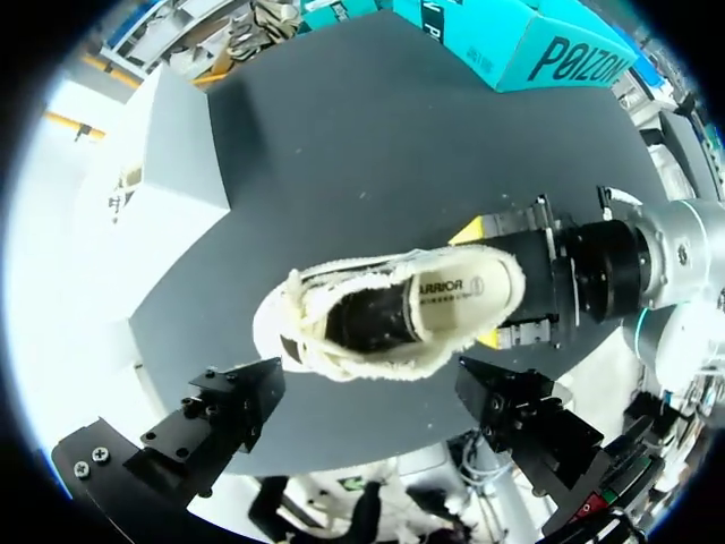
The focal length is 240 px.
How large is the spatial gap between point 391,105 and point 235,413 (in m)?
0.32

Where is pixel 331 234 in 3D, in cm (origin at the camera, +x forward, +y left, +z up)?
(25.3, 4.1, 4.9)

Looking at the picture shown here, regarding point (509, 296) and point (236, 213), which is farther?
point (236, 213)

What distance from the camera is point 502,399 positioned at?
0.07m

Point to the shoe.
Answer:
(391,312)

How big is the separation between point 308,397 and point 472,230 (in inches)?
10.23

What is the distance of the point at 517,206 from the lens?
0.22 m

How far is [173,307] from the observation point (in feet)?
0.95

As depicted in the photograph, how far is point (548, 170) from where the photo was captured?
0.21m

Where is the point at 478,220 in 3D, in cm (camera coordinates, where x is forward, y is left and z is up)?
(20.0, -10.1, 5.4)

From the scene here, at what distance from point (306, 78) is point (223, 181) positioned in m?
0.20

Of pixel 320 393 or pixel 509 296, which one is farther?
pixel 320 393

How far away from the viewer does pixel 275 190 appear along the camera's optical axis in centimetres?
26.2

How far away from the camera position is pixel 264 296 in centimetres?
26.5

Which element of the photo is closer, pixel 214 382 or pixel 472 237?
pixel 214 382

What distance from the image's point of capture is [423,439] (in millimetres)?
243

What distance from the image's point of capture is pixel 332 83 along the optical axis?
0.818ft

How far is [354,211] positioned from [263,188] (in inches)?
4.86
